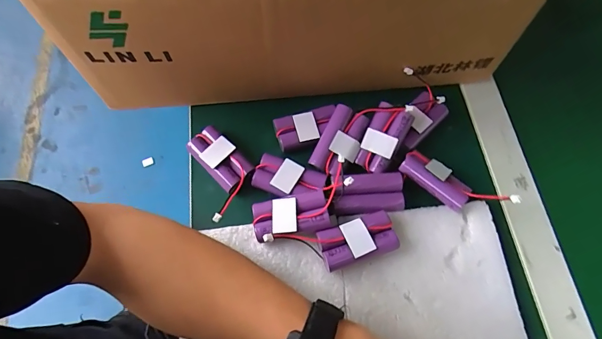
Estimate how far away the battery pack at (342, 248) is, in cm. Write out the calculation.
Opposite edges: (322, 254), (394, 230)
Actual size ≈ 6.6 cm
Size in pixels = √((394 - 322)² + (254 - 230)²) = 76 px
Focal length ≈ 370 px
Distance from the camera = focal length × actual size / size in pixels = 370 × 6.6 / 76 = 32.1 cm
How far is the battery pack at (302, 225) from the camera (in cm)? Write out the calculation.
Opposite edges: (254, 229), (328, 213)
Actual size ≈ 6.6 cm
Size in pixels = √((328 - 254)² + (229 - 213)²) = 76 px
Distance from the camera = focal length × actual size / size in pixels = 370 × 6.6 / 76 = 32.1 cm
